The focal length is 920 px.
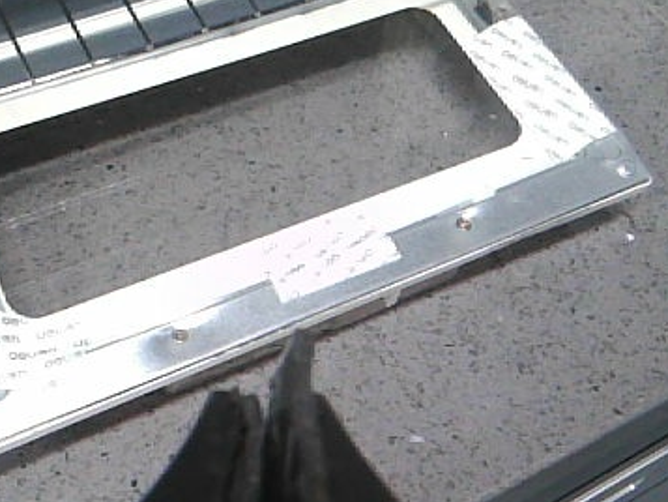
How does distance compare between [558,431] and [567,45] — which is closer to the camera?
[558,431]

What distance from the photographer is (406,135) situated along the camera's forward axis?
1.410ft

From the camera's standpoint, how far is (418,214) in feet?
1.19

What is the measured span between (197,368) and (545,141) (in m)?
0.17

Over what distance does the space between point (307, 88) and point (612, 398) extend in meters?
0.20

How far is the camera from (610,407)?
0.36 m

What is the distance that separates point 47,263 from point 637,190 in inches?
9.56

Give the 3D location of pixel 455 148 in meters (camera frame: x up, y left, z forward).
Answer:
(0.047, -0.056, 0.427)

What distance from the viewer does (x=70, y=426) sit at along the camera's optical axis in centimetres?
33.5

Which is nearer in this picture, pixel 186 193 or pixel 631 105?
pixel 186 193

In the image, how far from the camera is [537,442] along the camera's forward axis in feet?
1.14

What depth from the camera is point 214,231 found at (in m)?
0.39

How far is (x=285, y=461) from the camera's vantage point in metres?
0.10

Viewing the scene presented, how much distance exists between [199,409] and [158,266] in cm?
6.6

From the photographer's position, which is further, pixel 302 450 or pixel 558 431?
pixel 558 431

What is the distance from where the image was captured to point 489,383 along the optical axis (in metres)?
0.36

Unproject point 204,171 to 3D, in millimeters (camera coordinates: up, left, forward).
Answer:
(36, 58, 407)

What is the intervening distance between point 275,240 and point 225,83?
121 millimetres

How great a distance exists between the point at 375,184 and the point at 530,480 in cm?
14.3

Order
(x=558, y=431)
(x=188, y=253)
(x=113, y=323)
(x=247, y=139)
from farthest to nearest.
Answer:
1. (x=247, y=139)
2. (x=188, y=253)
3. (x=558, y=431)
4. (x=113, y=323)

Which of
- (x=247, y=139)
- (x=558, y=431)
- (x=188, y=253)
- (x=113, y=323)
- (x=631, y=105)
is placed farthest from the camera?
(x=631, y=105)

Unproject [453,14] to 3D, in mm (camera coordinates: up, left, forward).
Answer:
(108, -54, 424)

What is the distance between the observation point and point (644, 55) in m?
0.47
